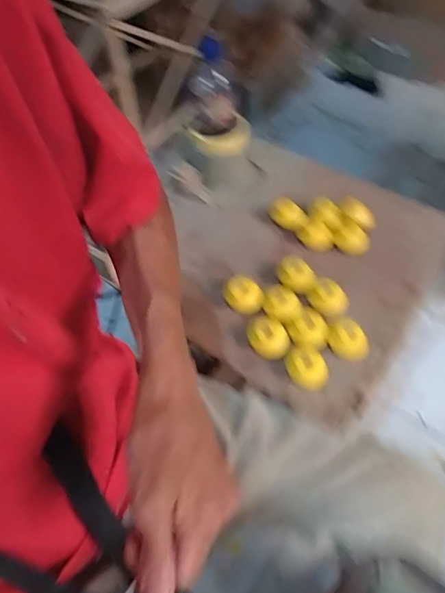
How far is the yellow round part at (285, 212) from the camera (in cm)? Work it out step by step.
Endpoints: (273, 201), (301, 227)
Actual size ~ 6.2 cm
Apparent size = sqrt((301 - 273)**2 + (227 - 201)**2) = 38 px
Focal length ~ 430 px
Distance = focal length * actual size / apparent size = 430 * 6.2 / 38 = 70.2 cm
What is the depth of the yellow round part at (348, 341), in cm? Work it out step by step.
Endpoints: (346, 316), (346, 360)
Actual size ~ 5.6 cm
Apparent size = 360 - 316 = 44 px
Distance = focal length * actual size / apparent size = 430 * 5.6 / 44 = 54.7 cm
